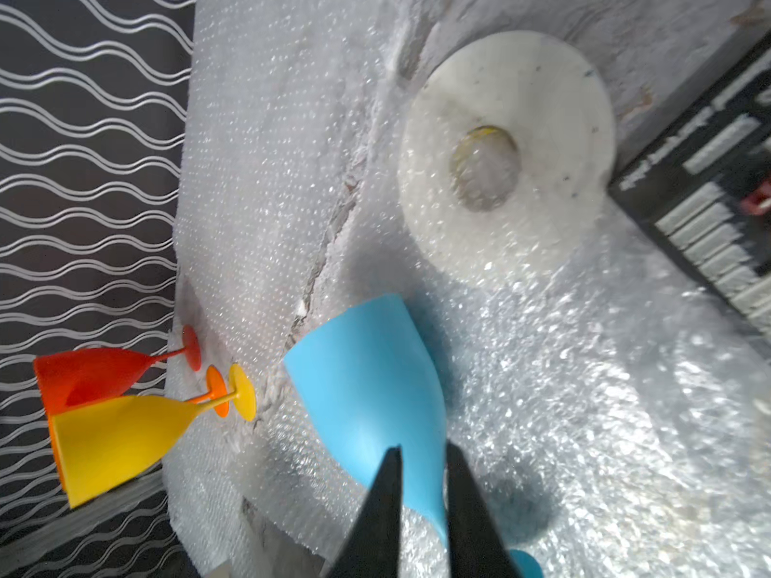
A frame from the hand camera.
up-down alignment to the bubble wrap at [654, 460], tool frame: 5.1 cm down
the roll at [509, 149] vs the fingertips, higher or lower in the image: higher
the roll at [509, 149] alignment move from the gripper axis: 4.0 cm right and 7.1 cm up
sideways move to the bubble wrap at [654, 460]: 10.6 cm right
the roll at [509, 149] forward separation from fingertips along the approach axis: 11.9 cm
